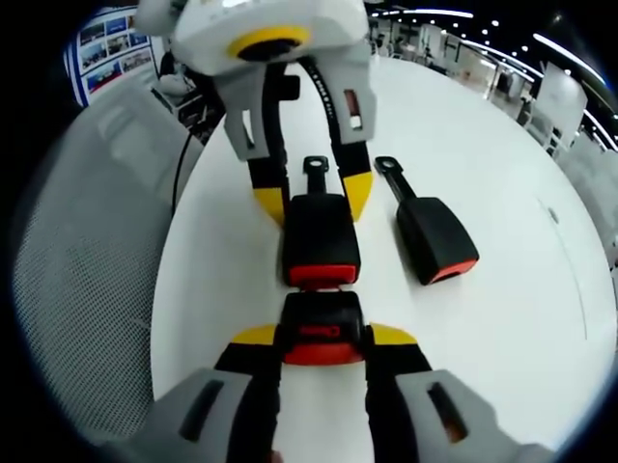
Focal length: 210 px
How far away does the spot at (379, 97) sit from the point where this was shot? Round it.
0.37 meters
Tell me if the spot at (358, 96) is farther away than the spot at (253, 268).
no
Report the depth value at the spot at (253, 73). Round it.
0.09 meters
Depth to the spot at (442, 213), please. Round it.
0.15 meters
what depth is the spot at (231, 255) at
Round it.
0.16 meters
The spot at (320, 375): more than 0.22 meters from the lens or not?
no
